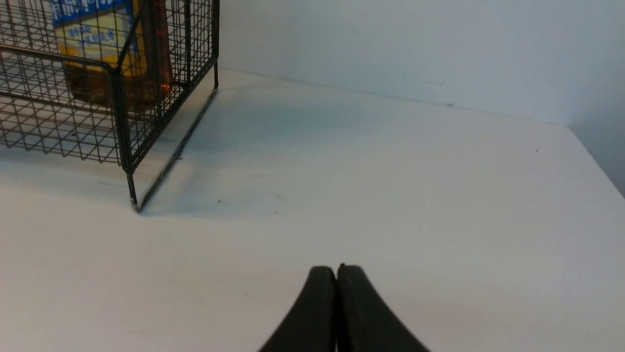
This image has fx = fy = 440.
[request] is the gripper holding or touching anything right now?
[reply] No, nothing
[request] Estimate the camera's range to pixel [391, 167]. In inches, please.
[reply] ~17.7 inches
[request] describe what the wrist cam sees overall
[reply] A mostly empty, pale flat surface fills the view, with a plain wall along the back. A black wire basket stands at the upper left with a bottle-like item inside that has a yellow and blue label. Dark gripper fingertips poke in at the bottom center.
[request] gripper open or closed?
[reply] It looks closed or very nearly so, with the two fingertips almost together.
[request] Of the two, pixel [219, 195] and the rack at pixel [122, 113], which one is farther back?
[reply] Pixel [219, 195]
